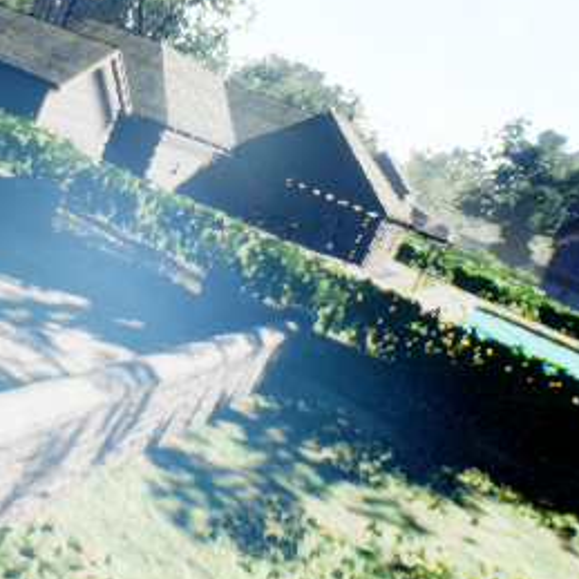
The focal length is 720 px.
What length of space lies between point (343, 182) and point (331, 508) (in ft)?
120

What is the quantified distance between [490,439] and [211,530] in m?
12.2

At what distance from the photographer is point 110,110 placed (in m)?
30.0

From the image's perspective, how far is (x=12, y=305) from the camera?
28.2 feet

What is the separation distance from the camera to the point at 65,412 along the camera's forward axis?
193 inches

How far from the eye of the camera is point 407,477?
9.44 meters

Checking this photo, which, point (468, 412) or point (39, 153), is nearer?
point (468, 412)

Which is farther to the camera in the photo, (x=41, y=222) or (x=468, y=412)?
(x=468, y=412)

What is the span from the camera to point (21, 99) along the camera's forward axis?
2602 centimetres

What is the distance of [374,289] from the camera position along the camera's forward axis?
19.5 meters

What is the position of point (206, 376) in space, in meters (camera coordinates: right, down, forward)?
(-0.89, 0.85, 7.55)

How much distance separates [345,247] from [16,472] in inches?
1536

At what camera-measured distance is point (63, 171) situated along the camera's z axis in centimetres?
2279

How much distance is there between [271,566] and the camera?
6003mm

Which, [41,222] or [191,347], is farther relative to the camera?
[41,222]

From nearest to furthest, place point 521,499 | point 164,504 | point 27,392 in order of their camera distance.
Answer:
point 27,392
point 164,504
point 521,499

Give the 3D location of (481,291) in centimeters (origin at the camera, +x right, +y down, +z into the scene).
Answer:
(1468, -35, 6038)

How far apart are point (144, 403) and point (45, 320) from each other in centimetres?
301

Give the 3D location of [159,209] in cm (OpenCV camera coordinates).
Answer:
(-410, -257, 2187)

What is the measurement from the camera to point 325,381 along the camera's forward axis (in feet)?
39.5

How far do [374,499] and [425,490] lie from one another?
3.55 ft

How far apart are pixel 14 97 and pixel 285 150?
67.7ft

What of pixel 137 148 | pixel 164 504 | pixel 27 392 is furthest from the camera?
pixel 137 148
